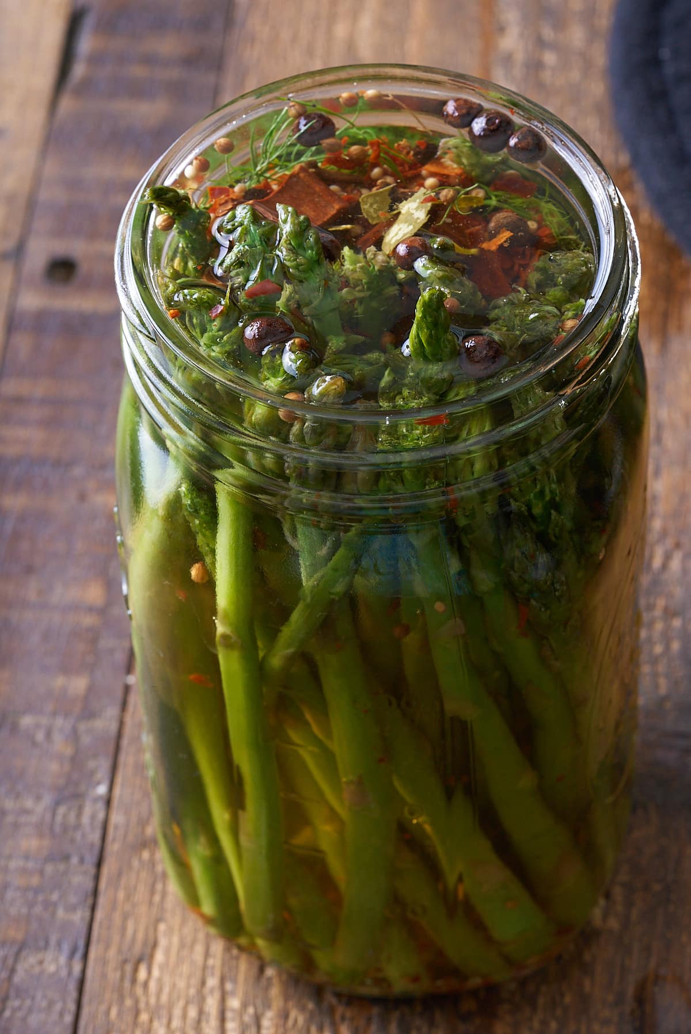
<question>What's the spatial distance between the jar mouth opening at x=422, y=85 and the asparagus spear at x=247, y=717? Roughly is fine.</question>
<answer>Roughly 12 cm.</answer>
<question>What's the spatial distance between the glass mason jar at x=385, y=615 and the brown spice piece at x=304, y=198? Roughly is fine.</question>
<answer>Roughly 7 cm.</answer>
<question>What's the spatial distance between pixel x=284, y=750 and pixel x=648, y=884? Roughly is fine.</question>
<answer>Roughly 10 cm.</answer>
